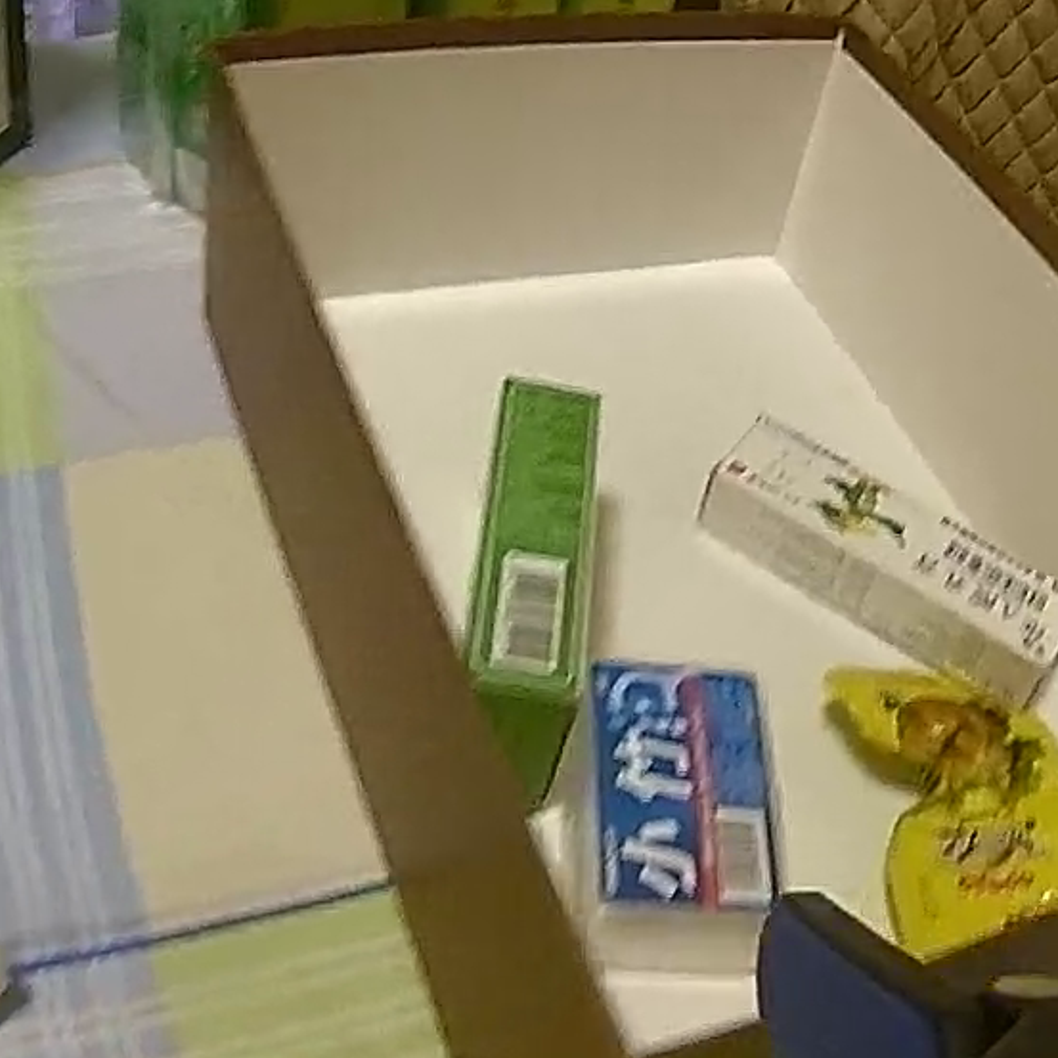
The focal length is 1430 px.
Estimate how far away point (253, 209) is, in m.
0.399
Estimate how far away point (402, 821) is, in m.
0.352
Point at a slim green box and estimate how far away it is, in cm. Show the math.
Pixel: (536, 532)
Endpoints: (472, 589), (590, 595)
Size in the image = sqrt((590 - 472)^2 + (595 - 589)^2) = 118 px
True size ≈ 3.2 cm
Distance = focal length * true size / size in the image = 1430 * 3.2 / 118 = 38.8 cm
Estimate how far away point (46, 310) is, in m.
0.519
